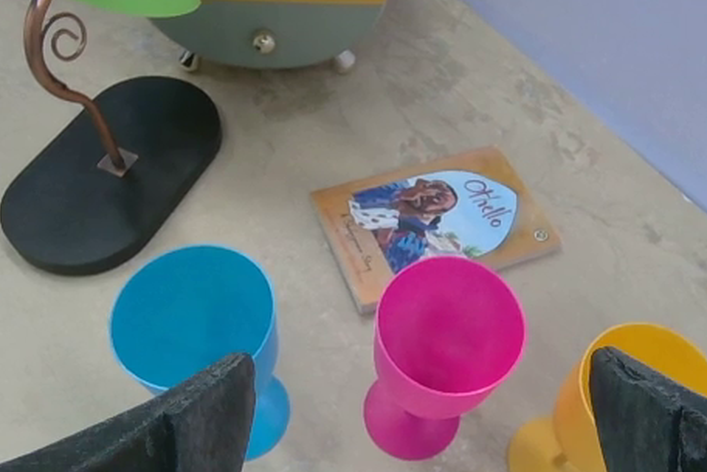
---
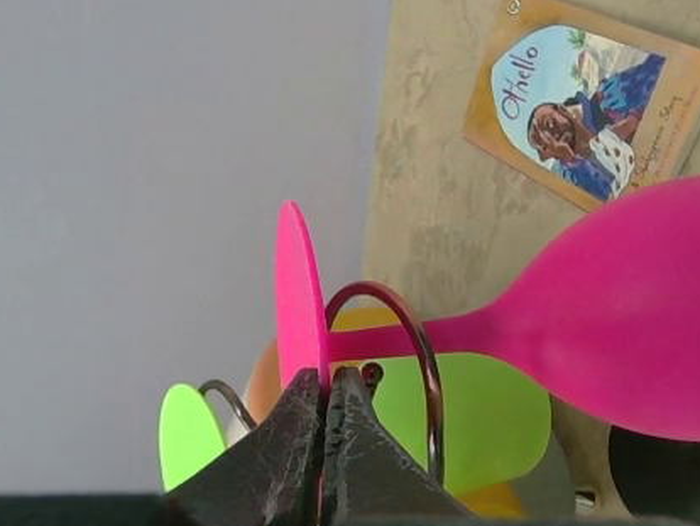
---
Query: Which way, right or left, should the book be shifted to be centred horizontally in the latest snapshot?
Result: left
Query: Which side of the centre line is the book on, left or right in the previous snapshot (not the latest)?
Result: right
